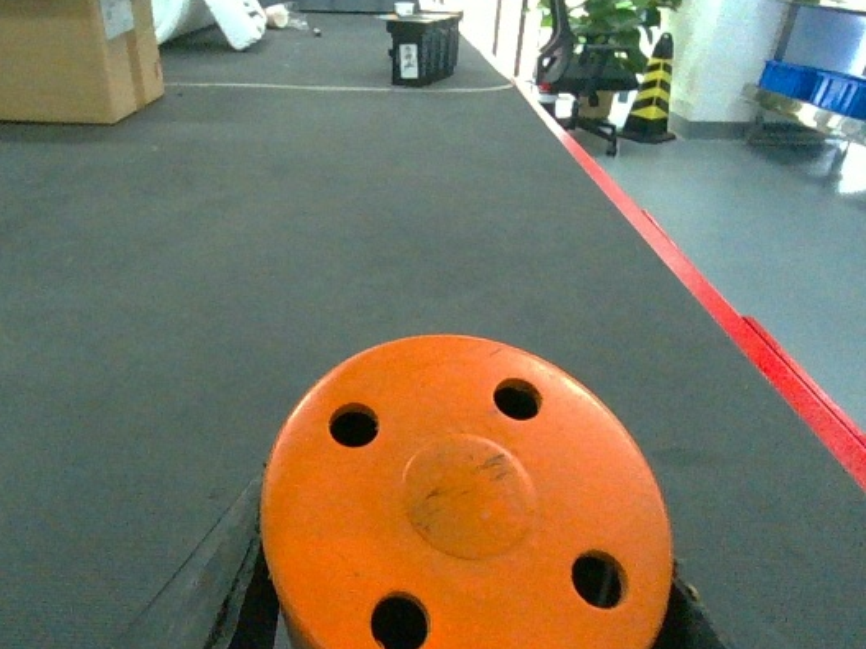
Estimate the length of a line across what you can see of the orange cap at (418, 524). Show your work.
Real size ≈ 4.5 cm
Edge pixels: (262, 524), (667, 524)
Size in the image = 667 − 262 = 405 px
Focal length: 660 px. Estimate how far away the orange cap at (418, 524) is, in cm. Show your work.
Distance = focal length × real size ÷ size in the image = 660 × 4.5 ÷ 405 = 7.3 cm
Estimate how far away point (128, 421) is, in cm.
44.6
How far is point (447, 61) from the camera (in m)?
1.536
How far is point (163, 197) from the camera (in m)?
0.829
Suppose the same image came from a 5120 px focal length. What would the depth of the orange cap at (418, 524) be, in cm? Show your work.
Distance = focal length × real size ÷ size in the image = 5120 × 4.5 ÷ 405 = 56.9 cm
